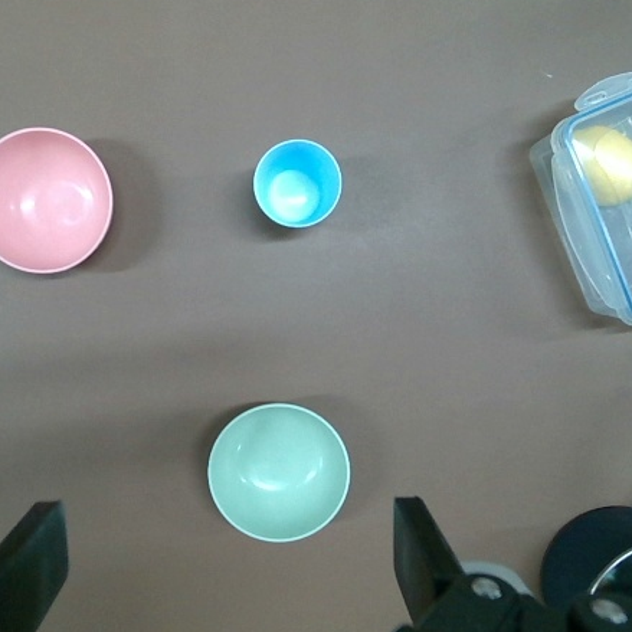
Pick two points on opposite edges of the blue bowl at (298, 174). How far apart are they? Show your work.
True span ≈ 8.7 cm
Edges: (298, 140), (298, 226)
Apparent span = 226 − 140 = 86 px
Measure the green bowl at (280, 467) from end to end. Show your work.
True span ≈ 14.0 cm
Edges: (209, 472), (349, 472)
Apparent span = 349 − 209 = 140 px
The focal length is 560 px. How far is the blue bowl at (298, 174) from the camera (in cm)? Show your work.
Depth = focal length × true span ÷ apparent span = 560 × 8.7 ÷ 86 = 56.7 cm
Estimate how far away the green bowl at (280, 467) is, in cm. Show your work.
Depth = focal length × true span ÷ apparent span = 560 × 14.0 ÷ 140 = 56.0 cm
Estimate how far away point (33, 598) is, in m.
0.128
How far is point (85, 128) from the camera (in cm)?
56.2
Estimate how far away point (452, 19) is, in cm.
55.1
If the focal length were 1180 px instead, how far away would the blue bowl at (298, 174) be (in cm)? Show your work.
Depth = focal length × true span ÷ apparent span = 1180 × 8.7 ÷ 86 = 119.4 cm
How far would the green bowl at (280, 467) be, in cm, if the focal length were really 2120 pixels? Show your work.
Depth = focal length × true span ÷ apparent span = 2120 × 14.0 ÷ 140 = 212.0 cm
